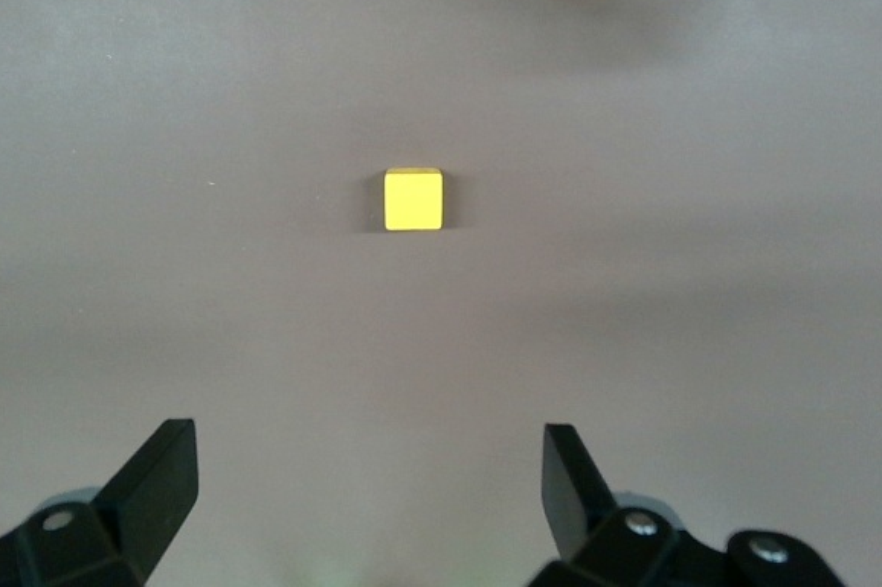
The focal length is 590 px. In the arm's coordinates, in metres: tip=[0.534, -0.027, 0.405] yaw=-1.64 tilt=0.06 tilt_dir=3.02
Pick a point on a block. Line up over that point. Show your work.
Block: pixel (414, 198)
Where the gripper would land: (399, 220)
Offset right in the picture ≈ 0.014 m
Offset up in the picture ≈ 0.018 m
Picture right, in the arm's axes = (cos(yaw), sin(yaw)) = (cos(-1.64), sin(-1.64)) = (-0.069, -0.998)
Picture up, in the arm's axes = (-sin(yaw), cos(yaw)) = (0.998, -0.069)
Move = offset right · picture right + offset up · picture up = 0.014 · (-0.069, -0.998) + 0.018 · (0.998, -0.069) = (0.017, -0.015) m
Target = tip + move = (0.534, -0.027) + (0.017, -0.015) = (0.551, -0.042) m
Length of the move = √(0.017² + (-0.015)²) = 0.023 m
Lined up already (within 0.02 m)? 0.023 ≥ 0.02, so no
